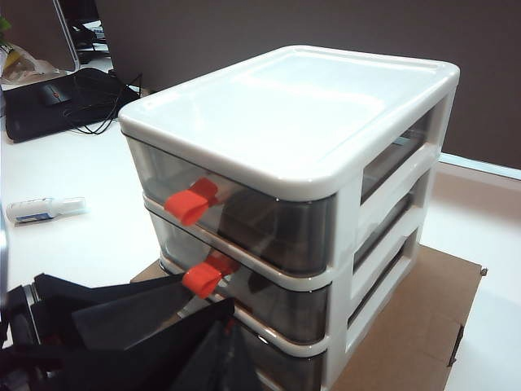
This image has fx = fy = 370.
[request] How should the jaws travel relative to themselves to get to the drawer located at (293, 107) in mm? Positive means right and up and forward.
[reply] [+21, +19, +128]
